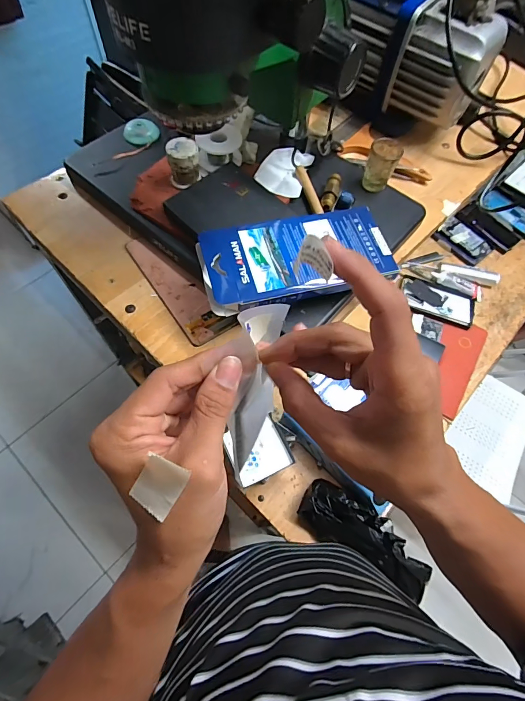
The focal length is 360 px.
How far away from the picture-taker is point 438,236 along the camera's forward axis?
3.101 ft

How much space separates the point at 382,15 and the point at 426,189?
0.207 m

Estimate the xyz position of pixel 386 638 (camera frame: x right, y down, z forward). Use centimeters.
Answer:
(9.0, 20.9, 26.3)

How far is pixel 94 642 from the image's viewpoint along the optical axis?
8.67 inches

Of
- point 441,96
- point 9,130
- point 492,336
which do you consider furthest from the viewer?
point 9,130

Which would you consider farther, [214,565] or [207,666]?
[214,565]

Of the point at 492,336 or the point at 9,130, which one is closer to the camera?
the point at 492,336

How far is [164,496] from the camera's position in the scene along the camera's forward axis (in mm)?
188

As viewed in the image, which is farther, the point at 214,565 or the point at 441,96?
the point at 214,565

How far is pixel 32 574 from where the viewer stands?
1.177 meters

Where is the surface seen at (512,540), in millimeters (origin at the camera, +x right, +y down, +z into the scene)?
(172, 131, 249)

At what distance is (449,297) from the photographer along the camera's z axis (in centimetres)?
86.3

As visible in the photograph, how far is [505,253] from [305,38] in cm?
92.8

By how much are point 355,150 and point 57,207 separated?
15.33 inches

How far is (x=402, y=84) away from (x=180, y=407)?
503 millimetres

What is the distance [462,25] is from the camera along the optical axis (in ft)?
1.319

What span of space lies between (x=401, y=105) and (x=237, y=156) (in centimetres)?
23.8

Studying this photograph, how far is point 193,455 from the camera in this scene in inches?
7.43

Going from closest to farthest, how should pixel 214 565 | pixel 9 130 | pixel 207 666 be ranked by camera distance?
pixel 207 666, pixel 214 565, pixel 9 130

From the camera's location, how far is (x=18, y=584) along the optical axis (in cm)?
115.4

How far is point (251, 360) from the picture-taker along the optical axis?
22.7cm

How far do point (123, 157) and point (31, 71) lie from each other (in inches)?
41.35

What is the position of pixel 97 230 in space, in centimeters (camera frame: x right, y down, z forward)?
(-19.1, -13.9, 41.8)
